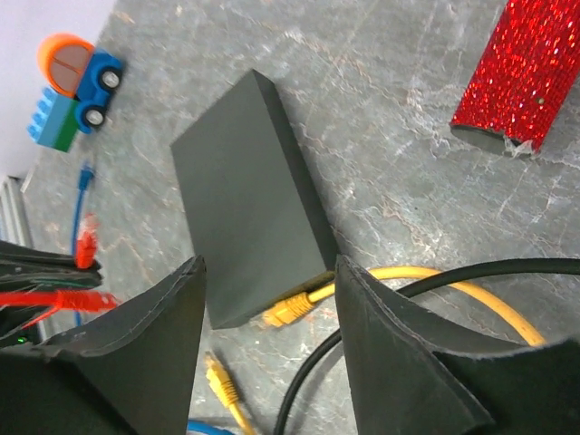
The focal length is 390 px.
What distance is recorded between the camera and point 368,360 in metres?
0.098

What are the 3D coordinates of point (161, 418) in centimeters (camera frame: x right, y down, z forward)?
(-3.0, 4.7, 8.9)

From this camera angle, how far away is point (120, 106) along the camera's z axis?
439 millimetres

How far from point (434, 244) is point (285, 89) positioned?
15.8cm

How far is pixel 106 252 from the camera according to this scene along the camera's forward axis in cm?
40.7

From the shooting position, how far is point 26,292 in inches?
9.42

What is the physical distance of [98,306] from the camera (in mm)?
214

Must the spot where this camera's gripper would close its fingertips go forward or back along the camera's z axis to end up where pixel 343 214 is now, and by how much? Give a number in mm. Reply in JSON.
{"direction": "forward", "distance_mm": 97}

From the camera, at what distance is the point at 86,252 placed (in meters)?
0.250

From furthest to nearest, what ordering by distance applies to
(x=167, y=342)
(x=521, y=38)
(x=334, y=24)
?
(x=334, y=24) → (x=521, y=38) → (x=167, y=342)

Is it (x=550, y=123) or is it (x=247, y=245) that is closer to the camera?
(x=550, y=123)

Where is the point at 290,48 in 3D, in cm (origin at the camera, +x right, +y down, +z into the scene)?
(0.0, -12.7, 29.5)

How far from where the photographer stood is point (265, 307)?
246 mm

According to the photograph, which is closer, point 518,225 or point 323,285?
point 518,225

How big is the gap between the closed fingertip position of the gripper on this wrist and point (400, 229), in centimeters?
10.1

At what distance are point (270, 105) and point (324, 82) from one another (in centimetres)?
4.1

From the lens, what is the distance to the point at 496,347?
6.4 centimetres

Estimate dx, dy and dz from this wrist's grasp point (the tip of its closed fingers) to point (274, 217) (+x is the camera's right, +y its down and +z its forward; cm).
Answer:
(-0.3, -1.7, 9.6)

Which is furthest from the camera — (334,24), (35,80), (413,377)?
(35,80)

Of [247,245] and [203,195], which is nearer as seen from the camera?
[247,245]

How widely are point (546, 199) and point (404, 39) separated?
0.408 ft

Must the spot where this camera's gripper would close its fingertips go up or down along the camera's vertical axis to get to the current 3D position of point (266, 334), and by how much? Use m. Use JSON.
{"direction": "down", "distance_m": 0.062}

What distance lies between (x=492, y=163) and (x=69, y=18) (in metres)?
0.578

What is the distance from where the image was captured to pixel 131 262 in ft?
1.235

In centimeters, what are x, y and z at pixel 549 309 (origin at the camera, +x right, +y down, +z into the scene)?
(11.5, 4.1, 17.6)

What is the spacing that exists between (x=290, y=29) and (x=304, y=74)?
0.044 metres

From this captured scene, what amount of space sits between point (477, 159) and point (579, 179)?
4.4cm
